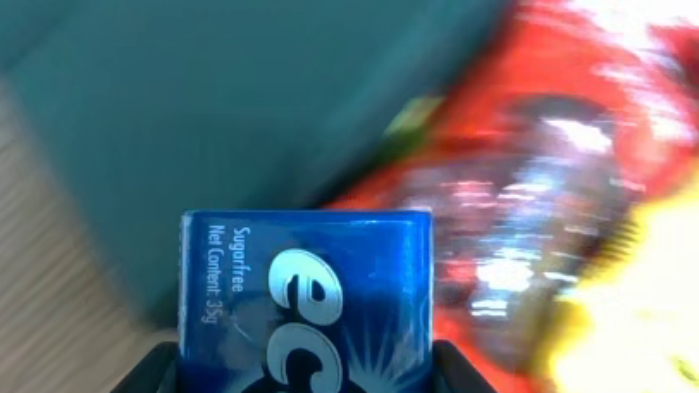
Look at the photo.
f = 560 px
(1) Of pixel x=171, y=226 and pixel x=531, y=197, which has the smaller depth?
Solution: I'd say pixel x=531, y=197.
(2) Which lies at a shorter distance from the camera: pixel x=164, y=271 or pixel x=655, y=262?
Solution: The closer one is pixel x=655, y=262.
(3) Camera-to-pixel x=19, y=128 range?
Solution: Estimated at 24.9 centimetres.
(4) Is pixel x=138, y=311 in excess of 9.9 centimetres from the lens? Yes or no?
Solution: yes
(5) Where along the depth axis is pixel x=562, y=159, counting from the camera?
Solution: It's about 16.9 centimetres away.
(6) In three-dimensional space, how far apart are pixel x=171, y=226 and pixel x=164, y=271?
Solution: Roughly 1.9 centimetres.
